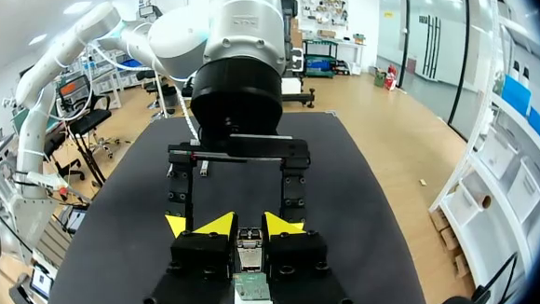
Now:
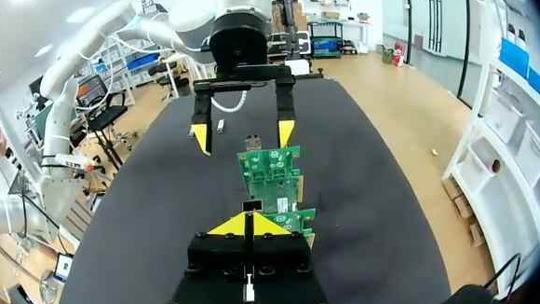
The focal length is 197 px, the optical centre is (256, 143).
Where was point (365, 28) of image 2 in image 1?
[360, 49]
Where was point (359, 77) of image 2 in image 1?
[350, 100]
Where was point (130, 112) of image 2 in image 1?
[114, 117]
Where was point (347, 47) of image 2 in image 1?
[340, 67]
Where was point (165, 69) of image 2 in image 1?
[153, 75]
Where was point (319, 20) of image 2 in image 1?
[315, 38]
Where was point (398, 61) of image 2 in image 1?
[390, 84]
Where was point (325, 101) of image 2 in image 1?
[323, 142]
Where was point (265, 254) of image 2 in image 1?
on the gripper
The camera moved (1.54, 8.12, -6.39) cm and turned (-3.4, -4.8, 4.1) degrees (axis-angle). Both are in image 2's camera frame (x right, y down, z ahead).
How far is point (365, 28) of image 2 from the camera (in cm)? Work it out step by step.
Same point in image 1: (360, 49)
Lens distortion: too large to triangulate
Estimated depth ≈ 325.6 cm
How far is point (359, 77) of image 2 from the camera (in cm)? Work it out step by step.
Same point in image 1: (350, 100)
Lens distortion: too large to triangulate
Estimated depth ≈ 246.6 cm
